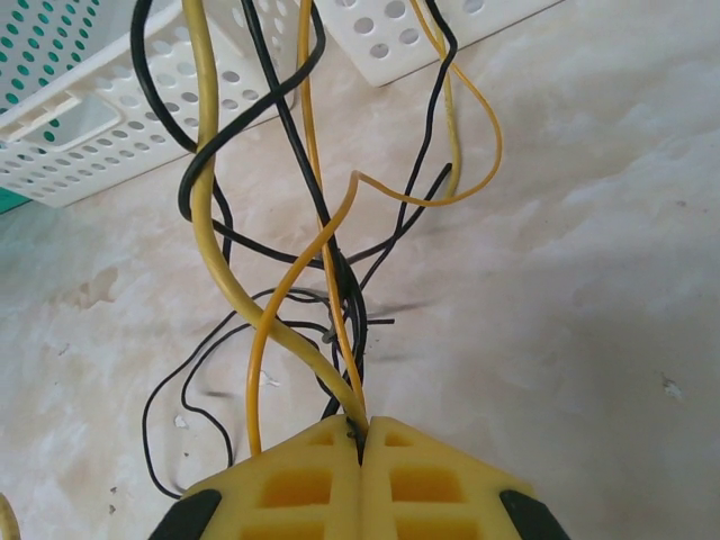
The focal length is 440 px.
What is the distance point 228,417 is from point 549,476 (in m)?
0.135

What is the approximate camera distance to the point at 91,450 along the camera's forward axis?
0.777 feet

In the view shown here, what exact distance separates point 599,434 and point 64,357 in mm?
299

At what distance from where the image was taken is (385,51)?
0.667 feet

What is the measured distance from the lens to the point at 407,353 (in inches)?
6.66

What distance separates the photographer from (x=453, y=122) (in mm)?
196

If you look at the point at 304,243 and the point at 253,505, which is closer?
the point at 253,505

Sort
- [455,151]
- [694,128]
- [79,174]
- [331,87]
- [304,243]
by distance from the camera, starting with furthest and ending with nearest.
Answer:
[79,174], [331,87], [304,243], [455,151], [694,128]

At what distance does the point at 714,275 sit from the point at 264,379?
0.169 meters

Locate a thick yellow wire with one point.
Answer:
(200,135)

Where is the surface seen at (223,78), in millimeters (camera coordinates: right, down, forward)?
(-70, -101, 225)

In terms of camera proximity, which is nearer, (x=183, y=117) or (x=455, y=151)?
(x=455, y=151)

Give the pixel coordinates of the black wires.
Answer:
(138, 57)

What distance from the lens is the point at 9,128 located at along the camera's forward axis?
0.811ft

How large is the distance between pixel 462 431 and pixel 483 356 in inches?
1.05

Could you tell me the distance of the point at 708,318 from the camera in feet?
0.420

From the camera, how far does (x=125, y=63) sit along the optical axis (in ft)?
0.685

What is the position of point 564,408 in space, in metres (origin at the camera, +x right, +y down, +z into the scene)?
(0.064, 0.042, 0.138)

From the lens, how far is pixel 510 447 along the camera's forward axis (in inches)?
5.56
